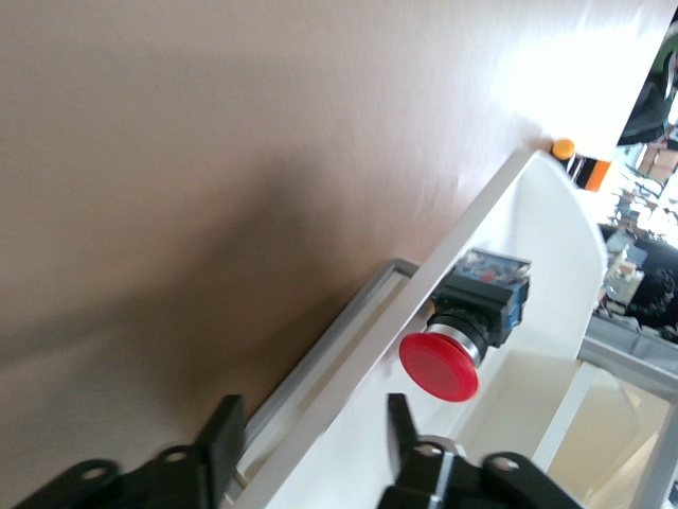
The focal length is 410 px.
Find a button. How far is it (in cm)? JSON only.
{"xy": [441, 365], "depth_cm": 19.7}
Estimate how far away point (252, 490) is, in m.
0.155
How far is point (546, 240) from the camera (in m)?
0.284
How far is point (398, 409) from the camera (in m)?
0.142
